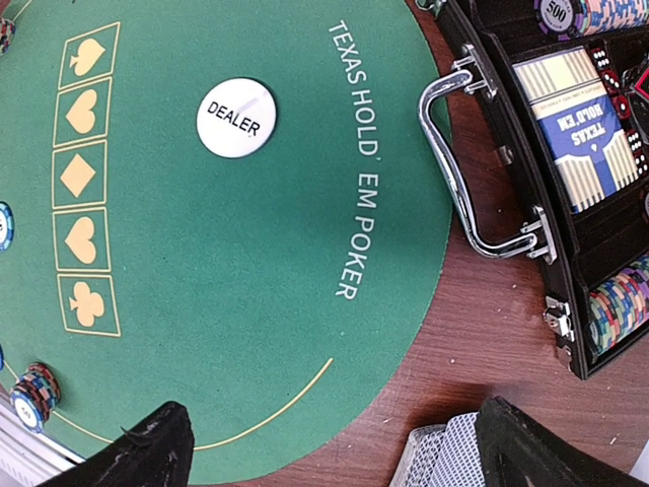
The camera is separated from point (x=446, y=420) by 200 mm.
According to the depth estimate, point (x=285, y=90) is 183 mm from the camera.
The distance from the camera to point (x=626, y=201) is 176 mm.
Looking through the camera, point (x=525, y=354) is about 195 mm away.
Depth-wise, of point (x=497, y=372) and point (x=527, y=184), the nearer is point (x=527, y=184).
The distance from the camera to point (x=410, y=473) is 178 mm.
